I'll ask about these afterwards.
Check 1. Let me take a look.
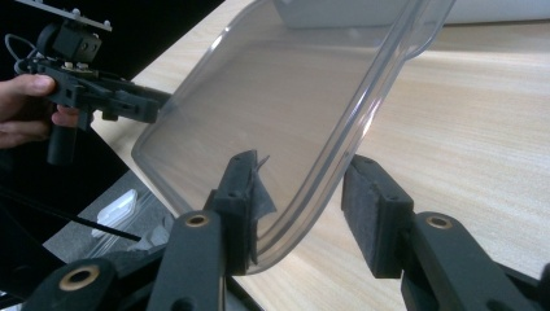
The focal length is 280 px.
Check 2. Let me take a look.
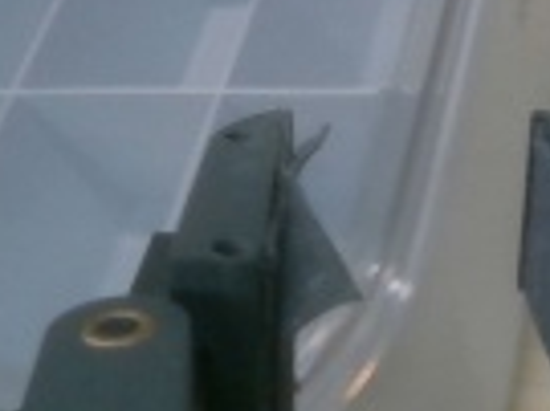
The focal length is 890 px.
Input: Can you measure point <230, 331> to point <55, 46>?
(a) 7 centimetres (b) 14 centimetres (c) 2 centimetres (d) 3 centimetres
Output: b
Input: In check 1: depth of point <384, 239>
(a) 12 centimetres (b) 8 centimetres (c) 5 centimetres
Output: b
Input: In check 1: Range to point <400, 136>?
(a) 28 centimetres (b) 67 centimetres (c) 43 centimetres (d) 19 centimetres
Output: d
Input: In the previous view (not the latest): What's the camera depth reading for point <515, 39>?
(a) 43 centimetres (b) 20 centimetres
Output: b
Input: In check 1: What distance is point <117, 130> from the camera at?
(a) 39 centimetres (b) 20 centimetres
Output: a
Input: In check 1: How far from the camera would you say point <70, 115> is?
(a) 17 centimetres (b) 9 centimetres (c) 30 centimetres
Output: c
